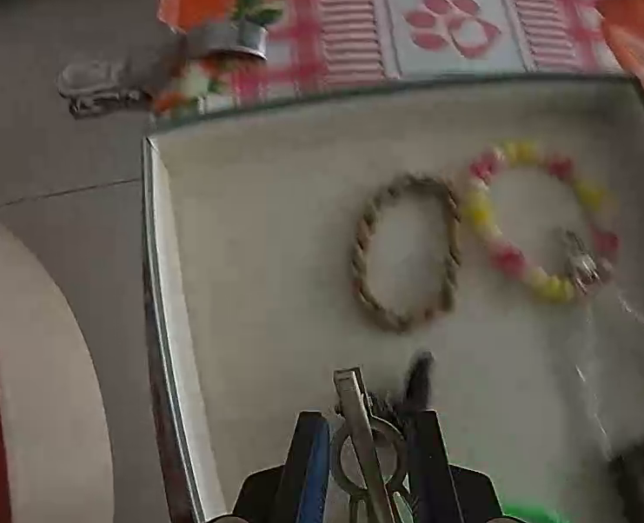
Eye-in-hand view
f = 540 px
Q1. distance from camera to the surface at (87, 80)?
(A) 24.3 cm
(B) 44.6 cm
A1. (A) 24.3 cm

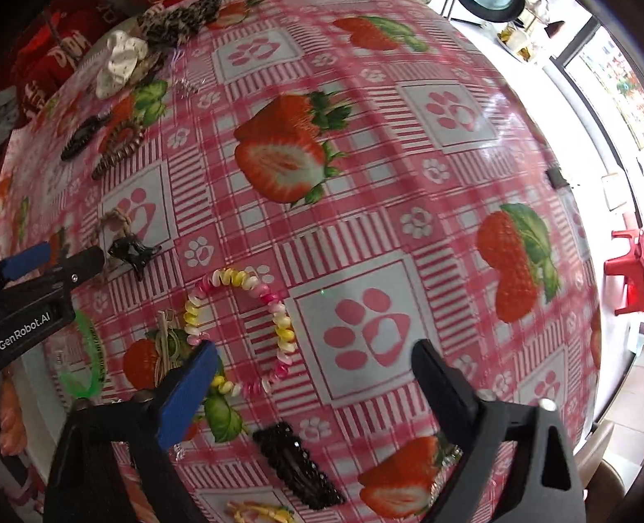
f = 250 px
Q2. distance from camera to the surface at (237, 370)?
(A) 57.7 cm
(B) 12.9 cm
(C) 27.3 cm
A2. (B) 12.9 cm

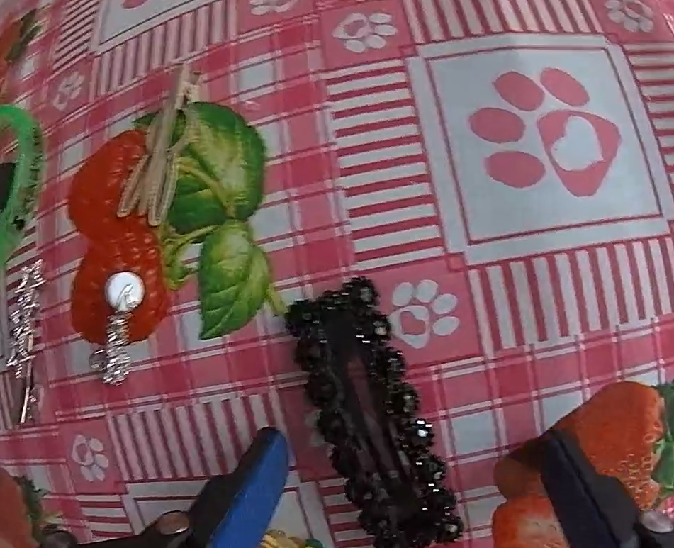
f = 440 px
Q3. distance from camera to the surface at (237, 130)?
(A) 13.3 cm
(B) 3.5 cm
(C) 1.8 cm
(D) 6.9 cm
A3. (A) 13.3 cm

